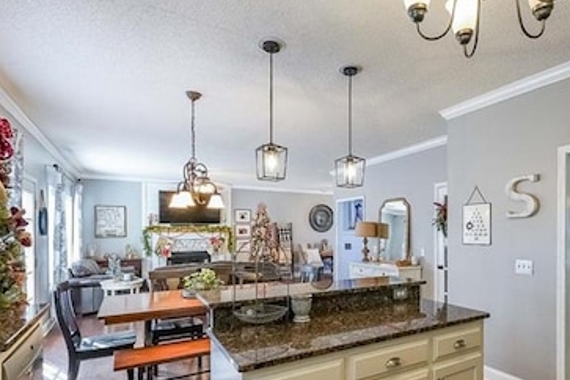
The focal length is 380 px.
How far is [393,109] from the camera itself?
12.8 feet

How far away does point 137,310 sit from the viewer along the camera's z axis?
10.7ft

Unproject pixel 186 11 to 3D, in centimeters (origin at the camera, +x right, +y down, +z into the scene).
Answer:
(-50, -97, 243)

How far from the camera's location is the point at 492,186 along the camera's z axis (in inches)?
127

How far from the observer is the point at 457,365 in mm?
1909

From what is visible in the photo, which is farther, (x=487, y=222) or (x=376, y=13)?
(x=487, y=222)

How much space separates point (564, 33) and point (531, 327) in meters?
2.19

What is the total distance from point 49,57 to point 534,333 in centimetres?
424

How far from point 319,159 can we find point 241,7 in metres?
4.33

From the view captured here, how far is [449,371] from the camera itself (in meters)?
1.88

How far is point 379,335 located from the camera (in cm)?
173

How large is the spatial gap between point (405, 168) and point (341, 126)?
1.68m

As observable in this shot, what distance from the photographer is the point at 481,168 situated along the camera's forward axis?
3.36 metres

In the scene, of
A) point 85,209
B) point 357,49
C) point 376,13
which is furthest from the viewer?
point 85,209

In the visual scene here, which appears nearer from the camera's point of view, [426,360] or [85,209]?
[426,360]

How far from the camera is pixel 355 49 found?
8.81ft

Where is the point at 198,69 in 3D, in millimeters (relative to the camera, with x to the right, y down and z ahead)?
(-600, -884, 3238)

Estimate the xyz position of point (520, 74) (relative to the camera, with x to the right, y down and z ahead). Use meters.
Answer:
(1.88, -0.91, 2.87)

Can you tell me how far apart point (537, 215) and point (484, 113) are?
110 cm

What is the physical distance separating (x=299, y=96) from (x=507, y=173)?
199 centimetres

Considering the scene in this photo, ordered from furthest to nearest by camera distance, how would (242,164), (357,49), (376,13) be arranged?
(242,164) > (357,49) > (376,13)

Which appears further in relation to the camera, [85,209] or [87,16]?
[85,209]

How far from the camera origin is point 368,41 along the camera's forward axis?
2564 millimetres
